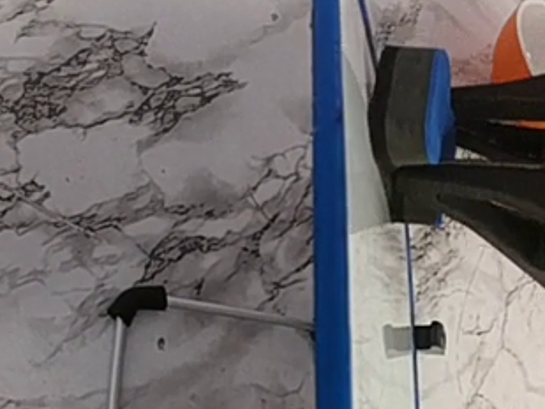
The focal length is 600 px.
Input: What is the depth value of point column 226, row 314? In m, please. Tell me briefly.
Output: The depth of point column 226, row 314 is 0.269 m.
Input: What is the depth value of point column 117, row 274? In m, please. Tell me briefly.
Output: The depth of point column 117, row 274 is 0.251 m.
Input: What is the depth value of point column 34, row 381? In m, please. Tell me briefly.
Output: The depth of point column 34, row 381 is 0.219 m.
